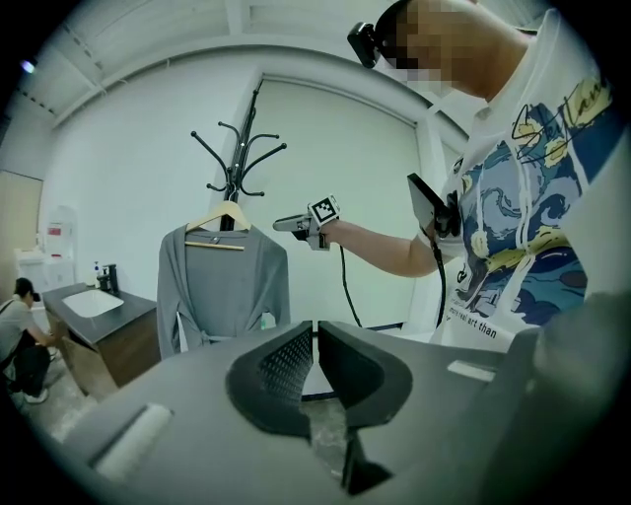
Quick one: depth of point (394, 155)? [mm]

Roughly 1052 millimetres.

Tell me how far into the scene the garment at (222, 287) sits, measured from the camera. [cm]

Roughly 43.6 centimetres.

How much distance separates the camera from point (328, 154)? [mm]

Roughly 930 millimetres.

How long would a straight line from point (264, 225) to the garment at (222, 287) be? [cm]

Roughly 51.8 centimetres.

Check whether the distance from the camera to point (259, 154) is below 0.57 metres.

No.

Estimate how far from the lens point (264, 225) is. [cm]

Roughly 87.3 centimetres.

